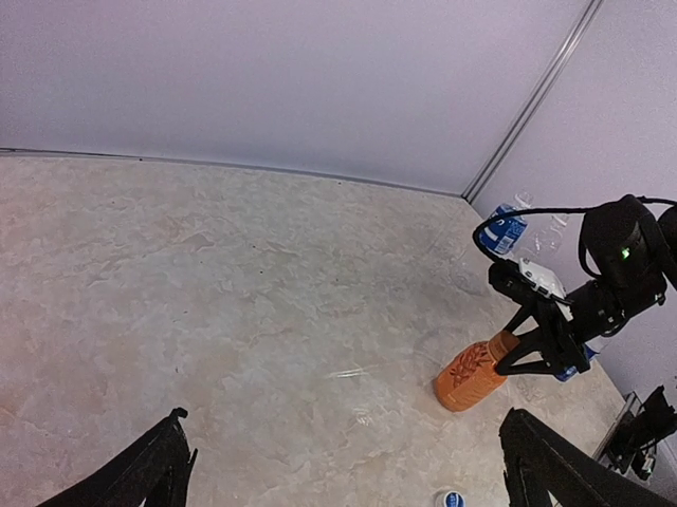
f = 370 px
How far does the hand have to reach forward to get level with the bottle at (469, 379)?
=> 23.7 cm
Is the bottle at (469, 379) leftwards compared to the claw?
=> no
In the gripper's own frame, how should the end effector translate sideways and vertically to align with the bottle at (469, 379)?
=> right by 15.3 cm, then down by 22.5 cm
